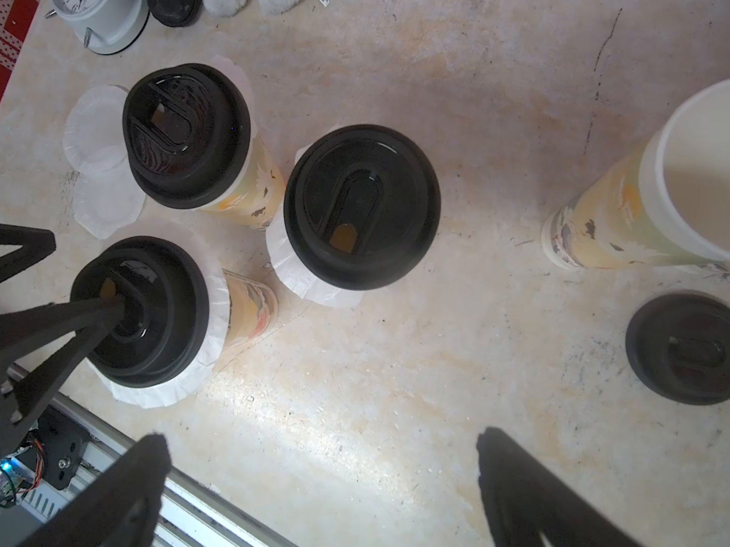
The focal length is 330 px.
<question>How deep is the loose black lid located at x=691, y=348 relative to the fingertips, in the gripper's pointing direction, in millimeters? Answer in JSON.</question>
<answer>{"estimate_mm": 164}</answer>
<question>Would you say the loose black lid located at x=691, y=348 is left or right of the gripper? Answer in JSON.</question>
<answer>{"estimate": "right"}</answer>
